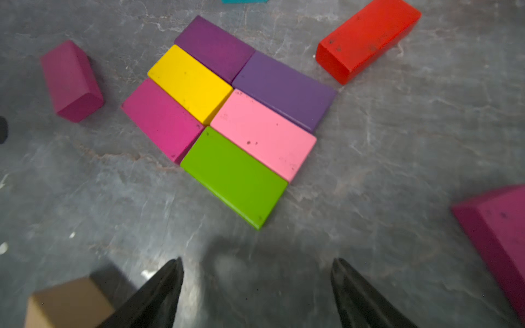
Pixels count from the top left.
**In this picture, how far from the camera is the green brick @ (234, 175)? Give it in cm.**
Approximately 10.5 cm

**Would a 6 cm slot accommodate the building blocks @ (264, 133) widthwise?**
Yes

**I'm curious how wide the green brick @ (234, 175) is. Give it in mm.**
Approximately 29 mm

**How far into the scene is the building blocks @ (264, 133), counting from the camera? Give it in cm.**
Approximately 11.0 cm

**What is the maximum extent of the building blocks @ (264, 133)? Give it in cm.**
Approximately 6.0 cm

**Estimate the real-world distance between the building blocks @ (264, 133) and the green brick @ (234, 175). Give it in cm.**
Approximately 2.9 cm

